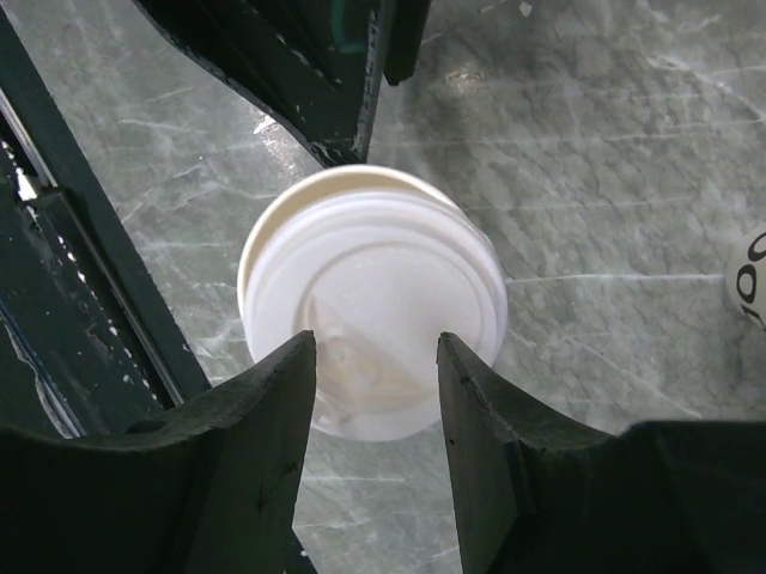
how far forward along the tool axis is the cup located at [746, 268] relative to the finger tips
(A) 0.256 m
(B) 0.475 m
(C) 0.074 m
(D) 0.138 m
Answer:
(C)
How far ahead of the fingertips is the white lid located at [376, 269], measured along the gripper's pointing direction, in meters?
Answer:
0.014 m
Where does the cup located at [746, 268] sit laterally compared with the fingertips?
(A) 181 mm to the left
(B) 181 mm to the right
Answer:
(B)
